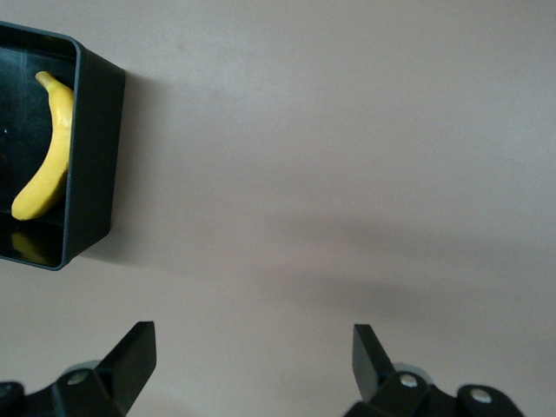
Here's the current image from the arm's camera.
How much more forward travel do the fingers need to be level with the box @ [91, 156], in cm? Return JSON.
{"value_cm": 22.6}
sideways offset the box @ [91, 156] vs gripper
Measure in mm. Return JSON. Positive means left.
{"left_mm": 199}
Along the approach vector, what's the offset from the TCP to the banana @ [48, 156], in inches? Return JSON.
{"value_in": 10.1}
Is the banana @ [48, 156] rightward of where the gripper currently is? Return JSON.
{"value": false}
